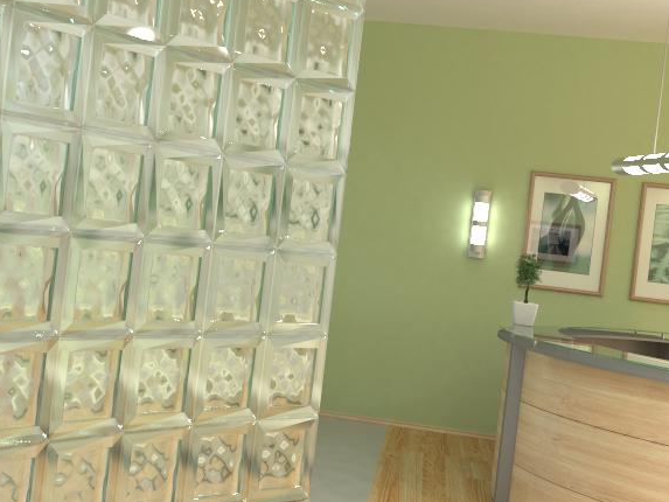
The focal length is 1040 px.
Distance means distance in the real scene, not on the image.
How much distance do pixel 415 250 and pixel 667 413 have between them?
3756 millimetres

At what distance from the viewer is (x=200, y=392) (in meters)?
2.27

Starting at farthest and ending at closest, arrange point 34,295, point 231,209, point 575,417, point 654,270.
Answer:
point 654,270 → point 575,417 → point 231,209 → point 34,295

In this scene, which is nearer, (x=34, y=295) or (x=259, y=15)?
(x=34, y=295)

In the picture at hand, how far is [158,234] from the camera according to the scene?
2.13m

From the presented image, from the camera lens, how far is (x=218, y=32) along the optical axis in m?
2.21

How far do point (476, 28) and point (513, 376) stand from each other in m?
3.63

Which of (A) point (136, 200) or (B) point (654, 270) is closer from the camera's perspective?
(A) point (136, 200)

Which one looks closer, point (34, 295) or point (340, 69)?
point (34, 295)

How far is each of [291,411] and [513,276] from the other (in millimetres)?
6718

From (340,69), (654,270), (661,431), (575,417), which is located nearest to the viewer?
(340,69)

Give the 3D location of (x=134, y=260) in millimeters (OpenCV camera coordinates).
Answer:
(-408, 20, 2092)

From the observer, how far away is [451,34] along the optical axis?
9026 mm

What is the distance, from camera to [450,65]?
903cm

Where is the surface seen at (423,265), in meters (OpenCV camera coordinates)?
(0.76, 0.13, 9.08)

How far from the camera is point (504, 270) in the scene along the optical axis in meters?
9.01

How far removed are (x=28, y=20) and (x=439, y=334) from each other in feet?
24.6

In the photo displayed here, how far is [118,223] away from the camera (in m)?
2.04

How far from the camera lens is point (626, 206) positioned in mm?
8906

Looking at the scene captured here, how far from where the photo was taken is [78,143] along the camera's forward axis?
1.94 m

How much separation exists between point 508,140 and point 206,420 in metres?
7.05

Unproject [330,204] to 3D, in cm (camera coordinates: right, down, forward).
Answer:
(-1, -11, 252)

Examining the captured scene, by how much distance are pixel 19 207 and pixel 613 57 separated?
7791 millimetres
